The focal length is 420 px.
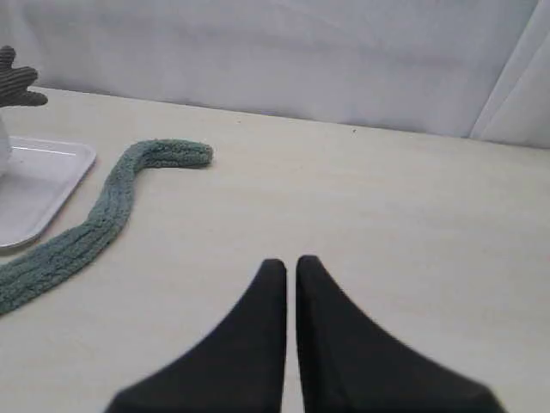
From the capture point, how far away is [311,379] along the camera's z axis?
0.083 metres

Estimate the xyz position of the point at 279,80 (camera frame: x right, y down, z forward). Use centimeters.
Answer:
(0.9, -17.3, 67.1)

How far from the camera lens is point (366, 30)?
62.2cm

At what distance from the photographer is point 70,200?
1.468ft

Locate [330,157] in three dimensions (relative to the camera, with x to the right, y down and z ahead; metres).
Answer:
(0.080, -0.045, 0.604)

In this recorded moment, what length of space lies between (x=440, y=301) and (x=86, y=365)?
0.985 ft

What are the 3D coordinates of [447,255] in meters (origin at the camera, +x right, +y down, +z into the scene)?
(0.183, 0.070, 0.451)

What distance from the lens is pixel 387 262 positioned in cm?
42.9

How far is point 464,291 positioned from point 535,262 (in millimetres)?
113

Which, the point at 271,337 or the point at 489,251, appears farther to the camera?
the point at 489,251

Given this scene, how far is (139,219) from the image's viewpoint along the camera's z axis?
436 mm

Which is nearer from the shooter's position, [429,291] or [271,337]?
[271,337]

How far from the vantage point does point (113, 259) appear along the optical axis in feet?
1.260

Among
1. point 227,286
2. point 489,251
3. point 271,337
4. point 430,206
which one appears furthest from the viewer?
point 430,206

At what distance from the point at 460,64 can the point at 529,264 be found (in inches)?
12.94

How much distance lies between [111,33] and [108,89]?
0.303ft

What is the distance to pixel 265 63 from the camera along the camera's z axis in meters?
0.656

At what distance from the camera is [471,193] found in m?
0.570

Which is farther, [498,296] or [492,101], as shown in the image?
[492,101]

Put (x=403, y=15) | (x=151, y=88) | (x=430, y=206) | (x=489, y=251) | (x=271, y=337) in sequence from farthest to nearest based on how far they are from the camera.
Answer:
(x=151, y=88) > (x=403, y=15) > (x=430, y=206) > (x=489, y=251) > (x=271, y=337)

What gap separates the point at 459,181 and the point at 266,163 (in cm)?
26.9

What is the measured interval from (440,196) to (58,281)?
445mm

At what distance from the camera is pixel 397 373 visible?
60 millimetres
